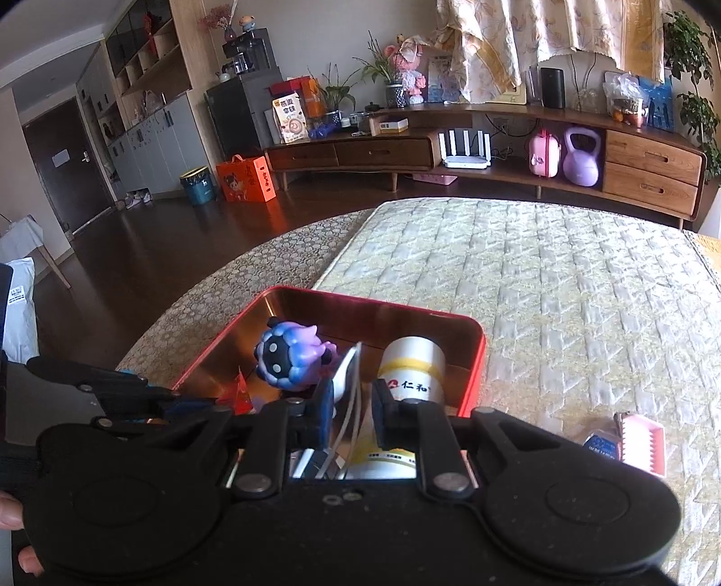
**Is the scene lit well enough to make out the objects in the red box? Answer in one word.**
Yes

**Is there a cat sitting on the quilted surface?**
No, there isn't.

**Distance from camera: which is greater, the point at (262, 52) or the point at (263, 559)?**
the point at (262, 52)

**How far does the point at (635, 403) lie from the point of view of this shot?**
around 180 mm

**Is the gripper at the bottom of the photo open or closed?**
It is open.

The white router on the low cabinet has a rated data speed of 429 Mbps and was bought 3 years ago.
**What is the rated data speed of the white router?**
The white router's rated data speed is 429 Mbps.

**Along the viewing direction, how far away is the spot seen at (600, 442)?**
around 157 mm

